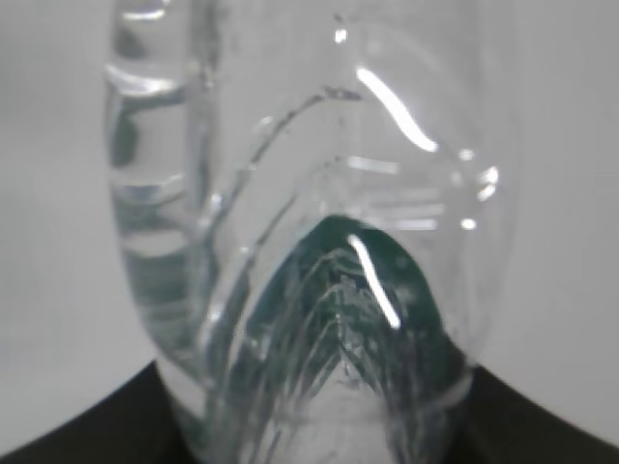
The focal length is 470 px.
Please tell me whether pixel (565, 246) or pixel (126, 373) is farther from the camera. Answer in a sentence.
That's pixel (126, 373).
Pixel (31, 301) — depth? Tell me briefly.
Depth: 26.7 centimeters.
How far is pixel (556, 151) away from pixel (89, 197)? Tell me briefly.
Best guess: 28.3 centimeters.
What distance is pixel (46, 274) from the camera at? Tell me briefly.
Around 27.4 centimeters.
